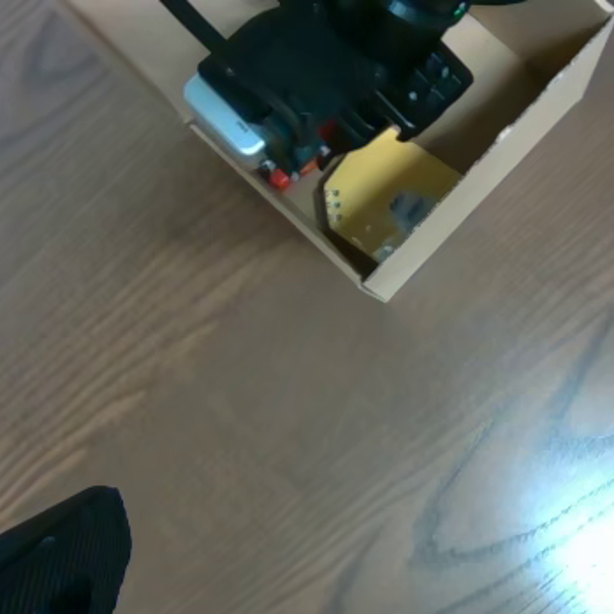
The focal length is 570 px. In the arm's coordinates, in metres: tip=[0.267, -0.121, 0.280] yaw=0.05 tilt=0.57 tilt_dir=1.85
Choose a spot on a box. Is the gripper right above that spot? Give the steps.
Box: pixel (530, 44)
Spot straight below the gripper: (442, 411)
Offset right in the image ~ 0.058 m
Offset up in the image ~ 0.241 m
Image right, in the arm's axes = (cos(yaw), sin(yaw)) = (cos(0.05), sin(0.05)) = (0.999, 0.050)
Image up, in the arm's axes = (-sin(yaw), cos(yaw)) = (-0.050, 0.999)
Move = offset right * image right + offset up * image up = 0.058 * (0.999, 0.050) + 0.241 * (-0.050, 0.999) = (0.046, 0.244) m
New position = tip + move = (0.267, -0.121) + (0.046, 0.244) = (0.313, 0.123) m
Distance to move = sqrt(0.046**2 + 0.244**2) = 0.248 m
Lined up (within 0.02 m)? 0.248 >= 0.02, so no
